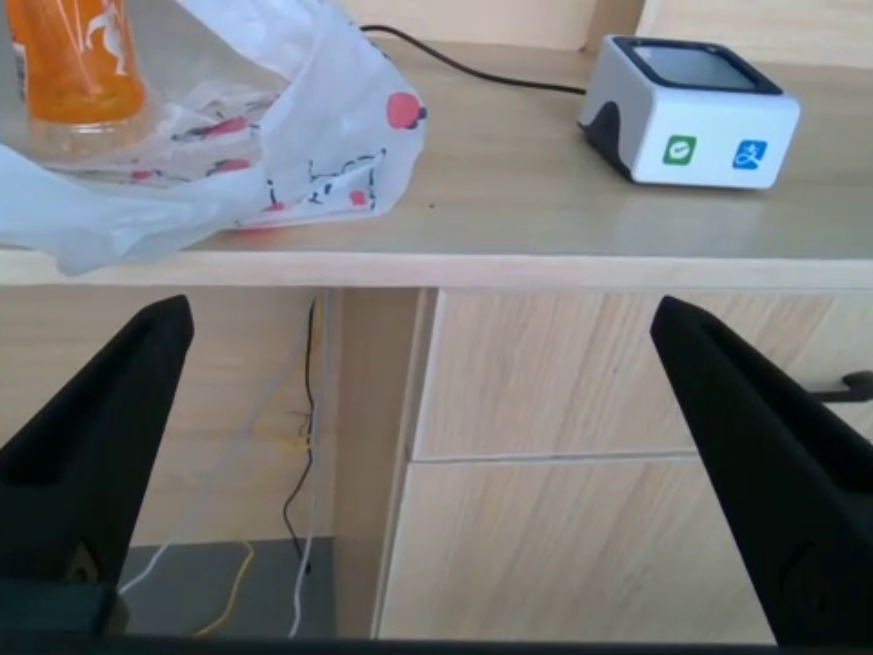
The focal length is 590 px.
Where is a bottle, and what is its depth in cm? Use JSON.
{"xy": [82, 84], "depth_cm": 32.8}
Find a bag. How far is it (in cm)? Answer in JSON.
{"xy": [284, 146], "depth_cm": 27.6}
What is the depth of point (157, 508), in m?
1.063
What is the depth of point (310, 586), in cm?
105.1
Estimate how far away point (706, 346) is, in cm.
11.0
